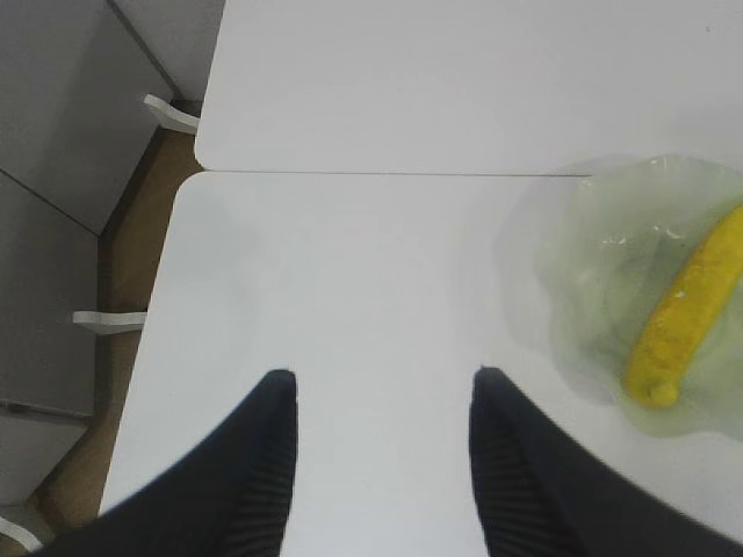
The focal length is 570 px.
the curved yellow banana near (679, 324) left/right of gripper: right
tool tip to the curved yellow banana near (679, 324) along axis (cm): 28
